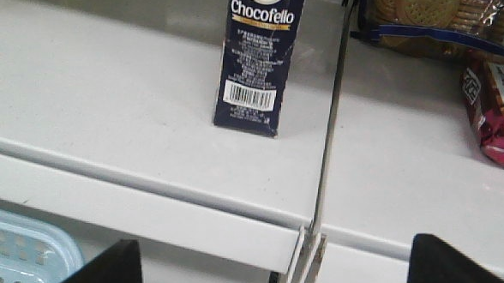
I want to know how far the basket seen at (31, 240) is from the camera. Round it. 0.37 metres
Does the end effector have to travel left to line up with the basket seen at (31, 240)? yes
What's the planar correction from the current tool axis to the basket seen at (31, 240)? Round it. 0.21 metres left, then 0.12 metres down
